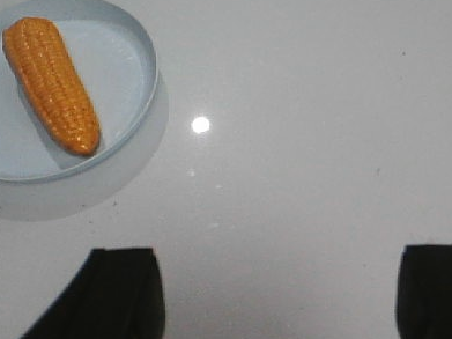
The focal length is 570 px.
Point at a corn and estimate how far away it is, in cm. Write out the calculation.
Location: (34, 48)
Endpoints: (28, 99), (78, 76)
Size in pixels = √((78 - 28)² + (99 - 76)²) = 55 px
True size ≈ 4.1 cm
Distance = focal length × true size / size in pixels = 570 × 4.1 / 55 = 42.5 cm
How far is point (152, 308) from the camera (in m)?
0.106
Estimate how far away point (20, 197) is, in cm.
42.8
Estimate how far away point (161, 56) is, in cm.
49.7
